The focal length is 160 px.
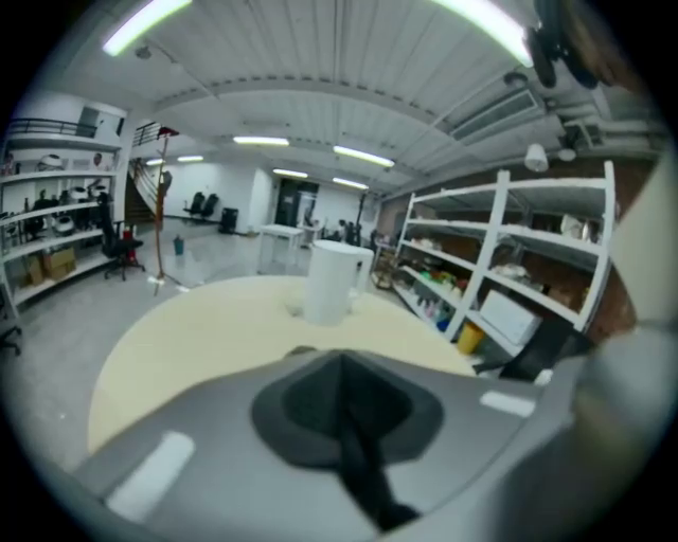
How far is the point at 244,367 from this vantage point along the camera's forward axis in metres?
0.28

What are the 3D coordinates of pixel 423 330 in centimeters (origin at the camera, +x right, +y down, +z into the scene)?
(32.2, 23.6, 56.2)

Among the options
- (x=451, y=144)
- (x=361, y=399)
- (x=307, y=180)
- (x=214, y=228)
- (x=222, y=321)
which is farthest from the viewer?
(x=307, y=180)

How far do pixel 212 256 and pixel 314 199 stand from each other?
149.30 inches

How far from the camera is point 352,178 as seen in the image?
4562mm

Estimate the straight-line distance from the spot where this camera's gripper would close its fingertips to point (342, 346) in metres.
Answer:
0.34

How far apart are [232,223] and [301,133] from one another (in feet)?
10.05

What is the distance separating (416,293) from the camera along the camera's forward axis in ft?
7.96

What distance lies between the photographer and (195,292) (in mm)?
443

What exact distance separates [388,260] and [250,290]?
9.868 feet

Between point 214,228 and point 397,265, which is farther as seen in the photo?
point 214,228

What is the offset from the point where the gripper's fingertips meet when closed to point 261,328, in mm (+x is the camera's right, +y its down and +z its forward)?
(-231, 108, 292)

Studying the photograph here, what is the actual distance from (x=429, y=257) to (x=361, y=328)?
8.218 feet

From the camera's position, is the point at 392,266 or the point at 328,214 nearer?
the point at 392,266

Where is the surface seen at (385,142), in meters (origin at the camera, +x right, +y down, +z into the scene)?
(0.848, -2.487, 2.516)

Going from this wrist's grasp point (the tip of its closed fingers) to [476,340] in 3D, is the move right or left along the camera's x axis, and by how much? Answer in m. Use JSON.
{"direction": "right", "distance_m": 1.258}

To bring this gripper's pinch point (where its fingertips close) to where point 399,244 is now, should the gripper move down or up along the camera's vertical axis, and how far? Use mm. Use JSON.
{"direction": "up", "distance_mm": 592}

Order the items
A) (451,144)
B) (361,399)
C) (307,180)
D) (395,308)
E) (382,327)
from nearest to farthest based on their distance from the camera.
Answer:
(361,399)
(382,327)
(395,308)
(451,144)
(307,180)

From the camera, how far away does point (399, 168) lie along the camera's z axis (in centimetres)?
324.2

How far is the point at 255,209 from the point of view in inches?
166.57

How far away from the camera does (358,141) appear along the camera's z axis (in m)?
2.70

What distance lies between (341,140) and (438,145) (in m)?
1.89

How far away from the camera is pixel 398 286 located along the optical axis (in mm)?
2823

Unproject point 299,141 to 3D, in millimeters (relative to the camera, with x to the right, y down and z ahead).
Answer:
(-939, -2924, 2930)

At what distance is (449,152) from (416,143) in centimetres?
62.0

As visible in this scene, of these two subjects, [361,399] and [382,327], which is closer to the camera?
[361,399]

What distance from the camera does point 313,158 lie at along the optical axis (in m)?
3.73
